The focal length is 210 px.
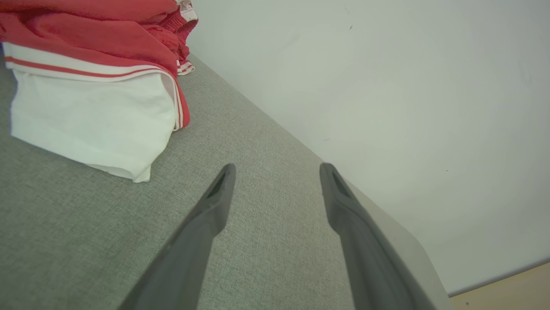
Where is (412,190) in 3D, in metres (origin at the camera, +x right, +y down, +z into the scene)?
(0.502, 0.095, 0.754)

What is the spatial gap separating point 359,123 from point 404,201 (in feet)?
1.29

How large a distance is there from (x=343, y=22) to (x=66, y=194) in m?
0.59

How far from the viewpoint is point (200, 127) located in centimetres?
25.9

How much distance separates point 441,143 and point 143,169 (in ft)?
2.61

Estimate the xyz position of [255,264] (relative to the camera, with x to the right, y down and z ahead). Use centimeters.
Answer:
(-2.0, 9.7, 19.9)

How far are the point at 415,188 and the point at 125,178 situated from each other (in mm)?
867

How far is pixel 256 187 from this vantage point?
259 mm

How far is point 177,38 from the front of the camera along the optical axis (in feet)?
0.80

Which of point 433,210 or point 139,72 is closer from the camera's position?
point 139,72

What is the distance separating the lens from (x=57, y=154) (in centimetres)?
14.4

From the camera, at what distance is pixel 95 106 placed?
0.529 feet

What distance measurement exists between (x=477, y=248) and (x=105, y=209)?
4.498ft

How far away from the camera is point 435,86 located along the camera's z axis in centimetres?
55.5

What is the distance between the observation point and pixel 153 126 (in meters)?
0.19

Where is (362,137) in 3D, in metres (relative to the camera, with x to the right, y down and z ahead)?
(0.270, -0.084, 0.649)

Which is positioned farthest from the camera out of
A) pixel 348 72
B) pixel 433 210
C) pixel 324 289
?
pixel 433 210

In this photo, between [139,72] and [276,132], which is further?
[276,132]

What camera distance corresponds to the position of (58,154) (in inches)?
5.67

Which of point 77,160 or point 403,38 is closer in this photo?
point 77,160

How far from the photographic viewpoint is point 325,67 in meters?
0.54

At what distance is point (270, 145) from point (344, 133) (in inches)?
14.78

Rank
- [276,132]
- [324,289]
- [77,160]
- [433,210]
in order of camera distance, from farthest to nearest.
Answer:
[433,210]
[276,132]
[324,289]
[77,160]
